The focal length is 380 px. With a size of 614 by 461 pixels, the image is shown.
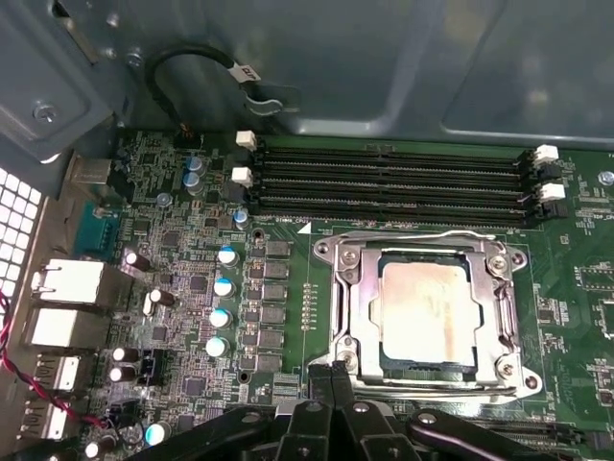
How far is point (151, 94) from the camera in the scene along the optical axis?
16.7 centimetres

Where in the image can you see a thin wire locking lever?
[414, 236]

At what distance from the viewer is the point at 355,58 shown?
15.7 cm

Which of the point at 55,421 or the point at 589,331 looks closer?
the point at 55,421

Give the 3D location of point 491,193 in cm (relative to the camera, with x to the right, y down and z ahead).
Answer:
(9.4, -2.1, 19.1)

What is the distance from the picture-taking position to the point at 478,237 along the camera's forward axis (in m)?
0.18

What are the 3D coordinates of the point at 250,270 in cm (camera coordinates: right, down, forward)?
(-2.6, 1.7, 18.1)

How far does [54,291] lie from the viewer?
0.15 m

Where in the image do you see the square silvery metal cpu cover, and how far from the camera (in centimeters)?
(350,318), 17.0 centimeters

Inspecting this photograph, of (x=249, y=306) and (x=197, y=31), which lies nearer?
(x=197, y=31)

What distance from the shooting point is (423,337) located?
0.17 metres

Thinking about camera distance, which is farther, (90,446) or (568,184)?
(568,184)

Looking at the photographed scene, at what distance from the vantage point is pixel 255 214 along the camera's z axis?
19.0 centimetres

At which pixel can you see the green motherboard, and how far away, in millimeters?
(193, 289), 179 millimeters

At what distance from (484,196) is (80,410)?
8.20 inches

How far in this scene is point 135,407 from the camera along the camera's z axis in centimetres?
16.2

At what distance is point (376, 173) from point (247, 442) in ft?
0.45

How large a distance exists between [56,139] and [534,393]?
0.733 feet

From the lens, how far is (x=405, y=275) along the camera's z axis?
173 mm

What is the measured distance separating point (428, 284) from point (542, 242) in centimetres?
6.6
